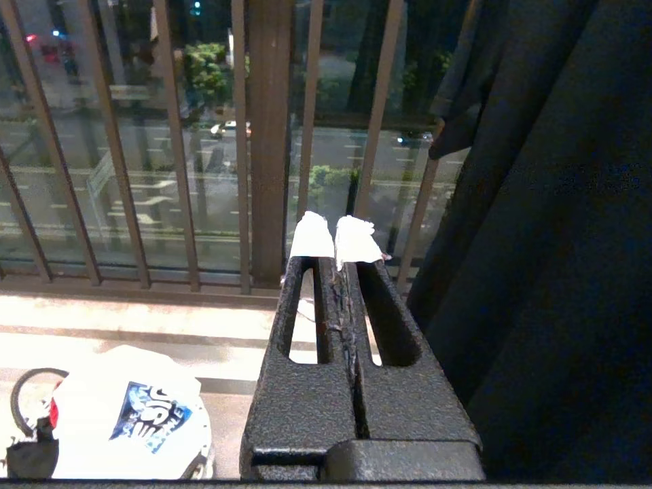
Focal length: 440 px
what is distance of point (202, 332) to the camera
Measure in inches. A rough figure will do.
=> 43 in
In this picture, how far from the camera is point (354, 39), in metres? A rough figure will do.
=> 0.74 m
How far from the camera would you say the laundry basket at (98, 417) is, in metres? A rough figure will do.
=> 0.76 m
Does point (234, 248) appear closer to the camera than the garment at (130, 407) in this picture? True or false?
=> False
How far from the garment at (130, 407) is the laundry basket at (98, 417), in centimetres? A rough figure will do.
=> 5 cm
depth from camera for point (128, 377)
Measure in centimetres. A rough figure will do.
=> 83 cm
